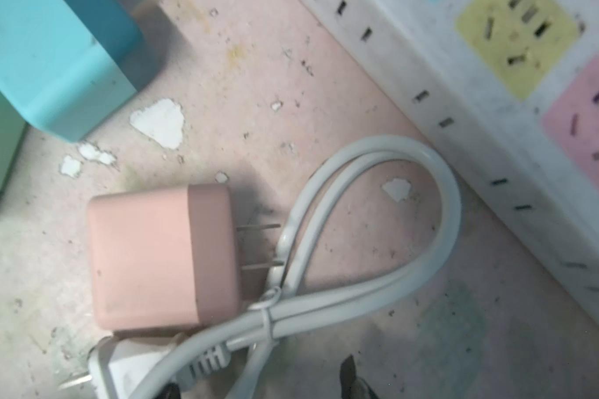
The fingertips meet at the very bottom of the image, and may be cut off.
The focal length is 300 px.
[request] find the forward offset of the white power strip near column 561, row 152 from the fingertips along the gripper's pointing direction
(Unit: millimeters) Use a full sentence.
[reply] To be level with the white power strip near column 561, row 152, the gripper must still advance 39 millimeters.
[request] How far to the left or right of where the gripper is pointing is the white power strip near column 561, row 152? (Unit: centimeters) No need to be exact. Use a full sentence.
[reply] The TCP must translate sideways to align with the white power strip near column 561, row 152, by 10 centimeters right.
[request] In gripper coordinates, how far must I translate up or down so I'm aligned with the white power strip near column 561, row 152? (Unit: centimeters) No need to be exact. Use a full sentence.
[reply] The gripper's vertical error to the white power strip near column 561, row 152, expressed in its own frame, is 6 centimeters up.
